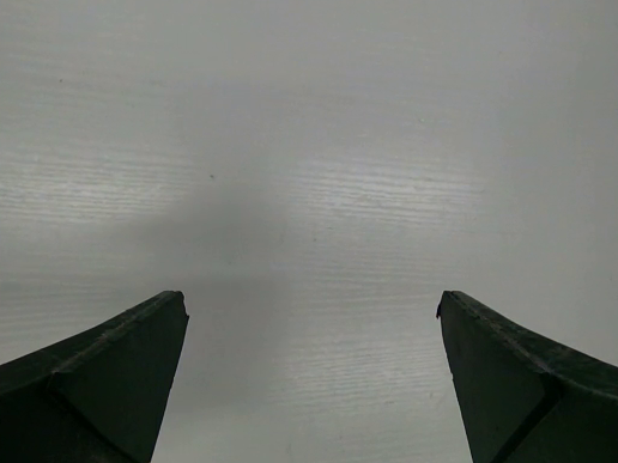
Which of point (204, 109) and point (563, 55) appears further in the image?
point (563, 55)

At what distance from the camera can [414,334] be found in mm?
267

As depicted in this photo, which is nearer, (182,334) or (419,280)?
(182,334)

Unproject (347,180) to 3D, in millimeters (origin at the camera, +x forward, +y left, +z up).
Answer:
(255, -21, 28)

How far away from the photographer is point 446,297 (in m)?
0.144

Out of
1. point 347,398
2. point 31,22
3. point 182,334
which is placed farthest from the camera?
point 347,398

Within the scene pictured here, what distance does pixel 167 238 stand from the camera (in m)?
0.233

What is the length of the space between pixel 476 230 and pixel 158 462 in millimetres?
215

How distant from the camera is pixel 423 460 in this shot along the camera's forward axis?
0.887 feet

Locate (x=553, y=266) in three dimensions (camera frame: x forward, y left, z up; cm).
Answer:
(29.0, -15.6, -2.2)

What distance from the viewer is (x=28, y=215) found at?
0.718 feet

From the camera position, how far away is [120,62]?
0.227m

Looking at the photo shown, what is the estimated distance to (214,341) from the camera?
240 millimetres

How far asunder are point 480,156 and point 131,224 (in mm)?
197

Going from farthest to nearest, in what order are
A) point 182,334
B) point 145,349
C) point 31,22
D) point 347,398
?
1. point 347,398
2. point 31,22
3. point 182,334
4. point 145,349

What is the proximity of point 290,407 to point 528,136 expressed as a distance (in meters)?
0.213

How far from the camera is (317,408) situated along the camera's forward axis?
0.254 metres

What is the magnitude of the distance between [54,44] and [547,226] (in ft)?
0.940

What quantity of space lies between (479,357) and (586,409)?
0.046 meters

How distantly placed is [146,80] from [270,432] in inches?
7.46

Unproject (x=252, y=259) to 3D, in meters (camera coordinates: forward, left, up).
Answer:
(0.244, 0.029, -0.014)

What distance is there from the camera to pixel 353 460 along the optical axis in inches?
10.22

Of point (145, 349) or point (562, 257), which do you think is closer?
point (145, 349)
